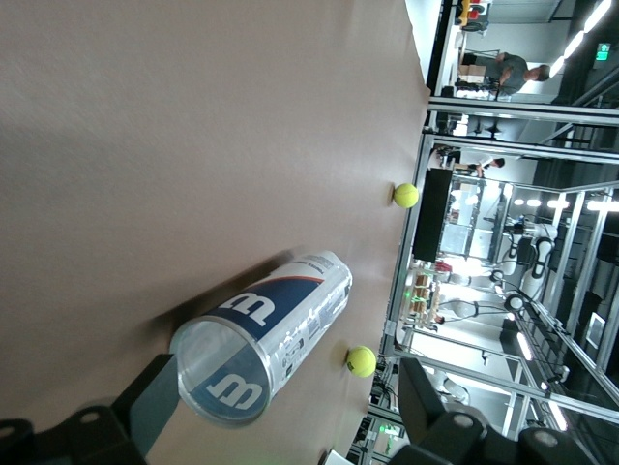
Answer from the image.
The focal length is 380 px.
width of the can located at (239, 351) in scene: 7 cm
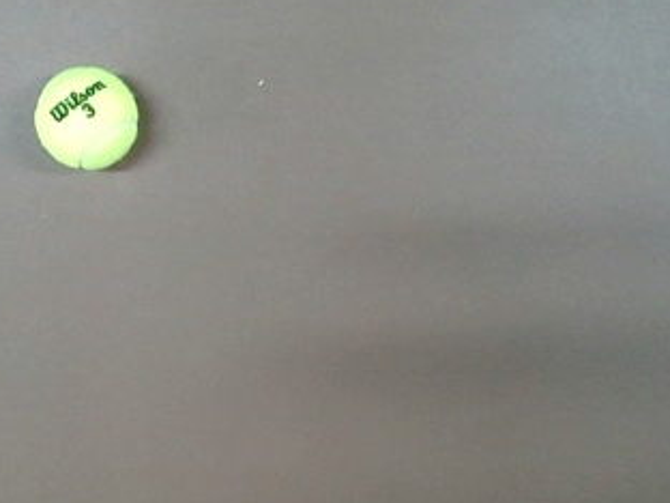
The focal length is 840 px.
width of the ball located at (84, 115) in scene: 7 cm
